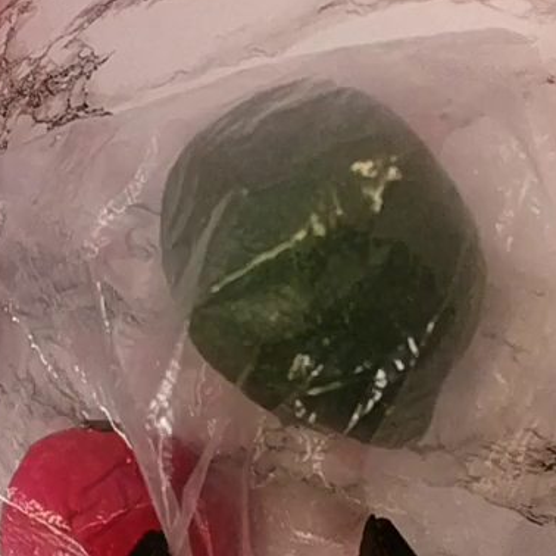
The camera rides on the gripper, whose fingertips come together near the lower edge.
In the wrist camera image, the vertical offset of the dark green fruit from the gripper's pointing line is 4.7 cm up.
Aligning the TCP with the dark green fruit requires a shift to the right.
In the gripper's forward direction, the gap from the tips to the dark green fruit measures 3.9 cm.
